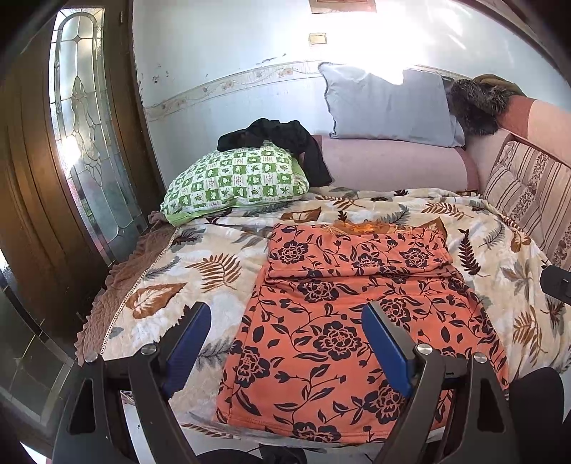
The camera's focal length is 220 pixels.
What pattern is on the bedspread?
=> The bedspread has a pattern of leaves and fern fronds in brown, grey and black on a cream background.
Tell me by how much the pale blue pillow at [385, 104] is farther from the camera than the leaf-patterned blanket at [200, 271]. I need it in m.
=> 0.178
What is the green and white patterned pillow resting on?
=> The green and white pillow is resting on the bed.
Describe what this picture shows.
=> A robot gripper's black fingers are in front of a bed with cloth laid out on it and several pillows and cushions around its far edges.
